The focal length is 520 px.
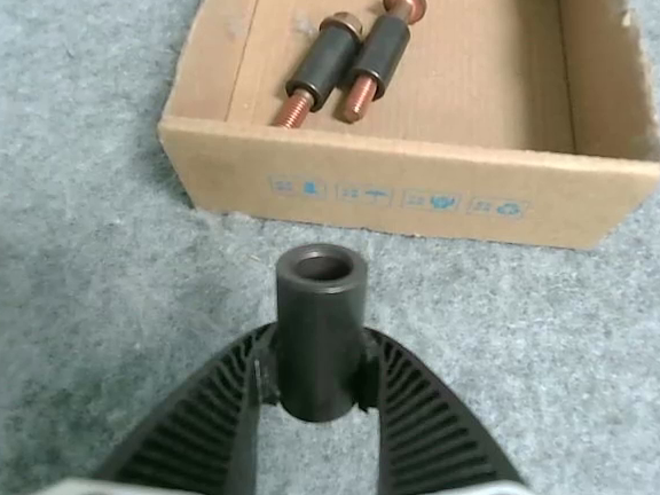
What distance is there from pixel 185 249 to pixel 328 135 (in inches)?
2.96

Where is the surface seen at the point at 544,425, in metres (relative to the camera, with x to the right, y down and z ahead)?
(0.068, 0.056, 0.163)

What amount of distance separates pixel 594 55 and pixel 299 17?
13.2cm

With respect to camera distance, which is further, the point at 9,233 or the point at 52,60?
the point at 52,60

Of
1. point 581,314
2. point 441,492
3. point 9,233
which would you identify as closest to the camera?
point 441,492

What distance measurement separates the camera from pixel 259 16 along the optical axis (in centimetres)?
24.8

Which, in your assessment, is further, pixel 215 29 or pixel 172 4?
pixel 172 4

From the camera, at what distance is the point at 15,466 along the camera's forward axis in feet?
0.533

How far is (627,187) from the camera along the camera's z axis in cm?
15.2

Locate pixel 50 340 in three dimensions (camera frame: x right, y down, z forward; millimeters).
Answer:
(-95, 32, 180)

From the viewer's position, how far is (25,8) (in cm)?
25.5

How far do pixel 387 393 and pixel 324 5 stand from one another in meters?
0.208

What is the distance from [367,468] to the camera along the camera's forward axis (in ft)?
0.523

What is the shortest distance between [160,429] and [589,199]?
13.8 cm

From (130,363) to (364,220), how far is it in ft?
0.308

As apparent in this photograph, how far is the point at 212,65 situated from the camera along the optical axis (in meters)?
0.196

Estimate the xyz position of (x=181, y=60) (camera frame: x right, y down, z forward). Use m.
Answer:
(-0.048, -0.061, 0.169)

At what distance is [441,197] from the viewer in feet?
0.550

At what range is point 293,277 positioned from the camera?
104 mm

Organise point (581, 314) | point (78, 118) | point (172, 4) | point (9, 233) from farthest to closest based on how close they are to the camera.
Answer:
1. point (172, 4)
2. point (78, 118)
3. point (9, 233)
4. point (581, 314)

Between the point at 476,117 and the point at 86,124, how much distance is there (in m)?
0.165

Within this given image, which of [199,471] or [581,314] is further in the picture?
[581,314]

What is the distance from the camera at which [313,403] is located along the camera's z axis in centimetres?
11.6
